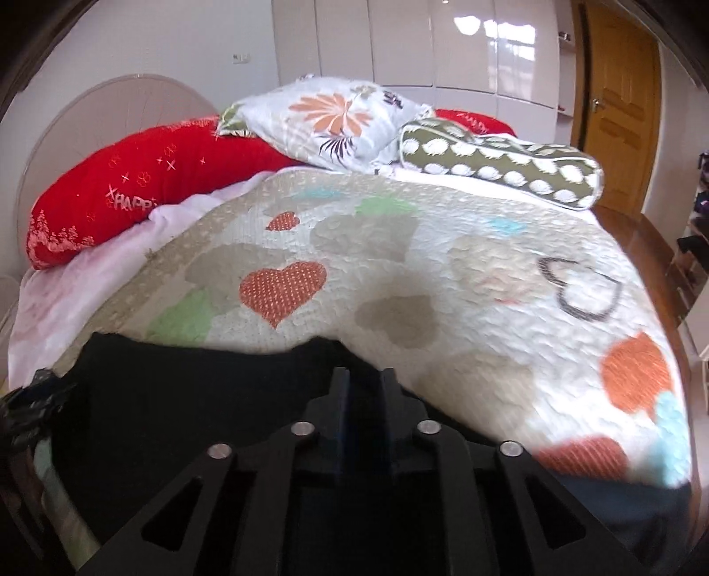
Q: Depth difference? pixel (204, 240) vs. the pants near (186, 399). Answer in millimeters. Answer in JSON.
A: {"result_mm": 196}
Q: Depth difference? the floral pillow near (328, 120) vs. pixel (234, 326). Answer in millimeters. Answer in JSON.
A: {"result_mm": 248}
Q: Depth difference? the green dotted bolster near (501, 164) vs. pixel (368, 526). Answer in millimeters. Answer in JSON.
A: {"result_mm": 289}
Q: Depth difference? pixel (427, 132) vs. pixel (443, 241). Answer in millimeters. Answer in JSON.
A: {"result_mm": 127}
